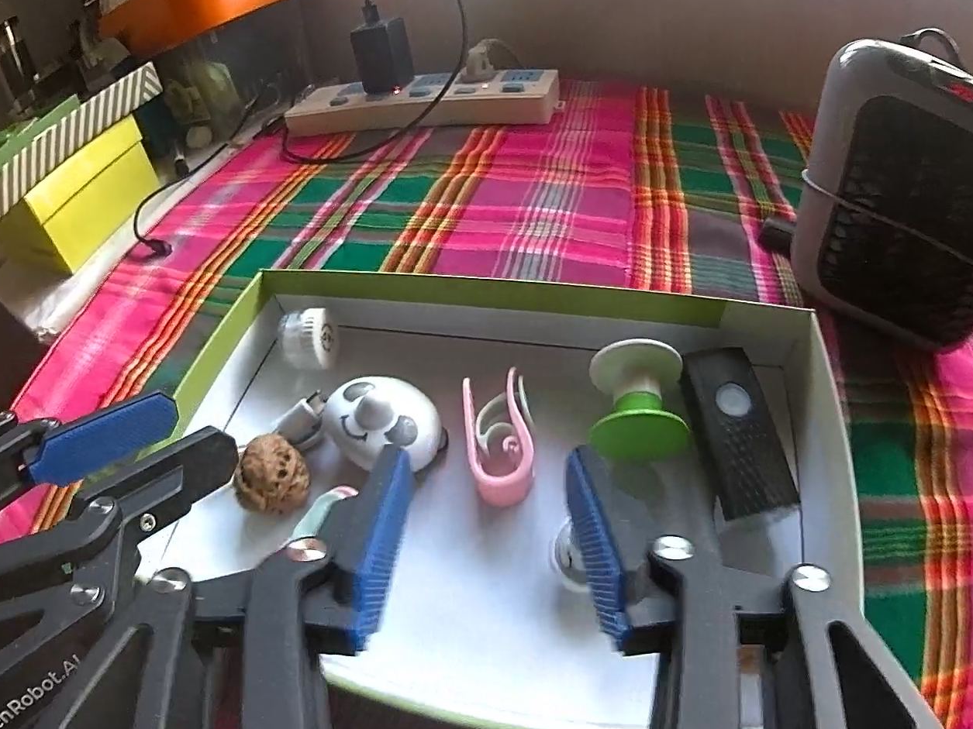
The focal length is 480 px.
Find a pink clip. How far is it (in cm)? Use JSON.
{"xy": [497, 435], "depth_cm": 16.2}
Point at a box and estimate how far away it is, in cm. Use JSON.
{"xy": [484, 638], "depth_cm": 12.5}
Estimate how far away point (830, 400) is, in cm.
12.7
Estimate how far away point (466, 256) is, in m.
0.243
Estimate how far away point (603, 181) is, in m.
0.281
